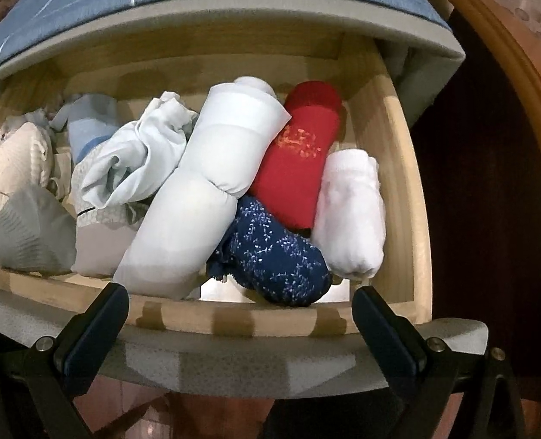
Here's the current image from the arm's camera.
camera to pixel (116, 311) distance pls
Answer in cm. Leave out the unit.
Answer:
8.7
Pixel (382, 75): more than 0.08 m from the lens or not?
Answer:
Yes
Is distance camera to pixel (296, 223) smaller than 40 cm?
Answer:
Yes
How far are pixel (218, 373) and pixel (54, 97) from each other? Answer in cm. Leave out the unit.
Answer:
37.2
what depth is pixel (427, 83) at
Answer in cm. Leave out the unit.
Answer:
17.9
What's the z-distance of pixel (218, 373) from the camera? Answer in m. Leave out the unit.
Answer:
0.098
